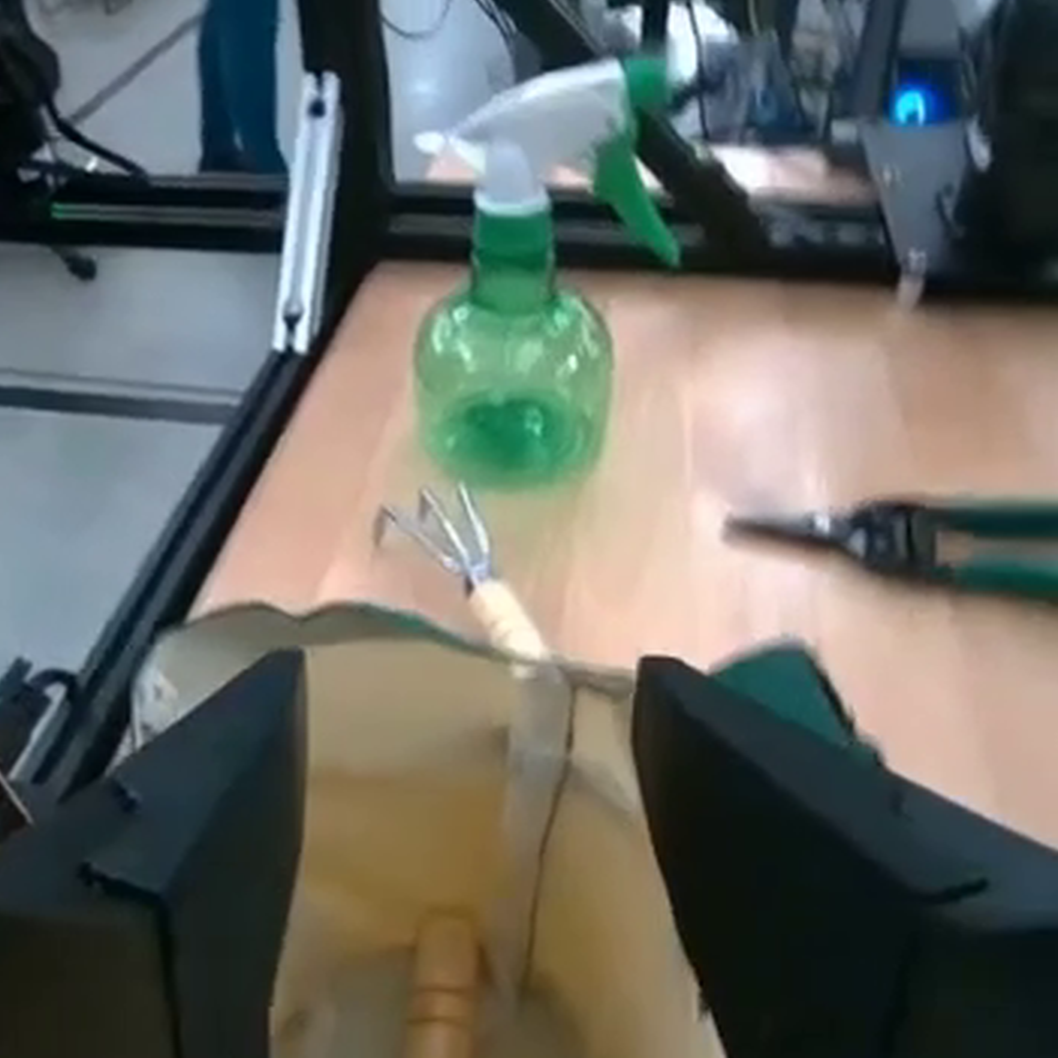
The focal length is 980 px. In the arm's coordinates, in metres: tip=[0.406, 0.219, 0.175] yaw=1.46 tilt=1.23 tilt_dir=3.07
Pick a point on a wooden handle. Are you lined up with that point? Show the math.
Wooden handle: pixel (441, 990)
Spot straight below the gripper: below the image
Offset right in the image ≈ -0.013 m
Offset up in the image ≈ 0.041 m
Image right, in the arm's axes = (cos(yaw), sin(yaw)) = (cos(1.46), sin(1.46)) = (0.111, 0.994)
Image up, in the arm's axes = (-sin(yaw), cos(yaw)) = (-0.994, 0.111)
Move = offset right · image right + offset up · image up = -0.013 · (0.111, 0.994) + 0.041 · (-0.994, 0.111) = (-0.042, -0.008) m
New position = tip + move = (0.406, 0.219) + (-0.042, -0.008) = (0.364, 0.211) m
Distance to move = √((-0.042)² + (-0.008)²) = 0.043 m
Lined up (within 0.02 m)? 0.043 ≥ 0.02, so no
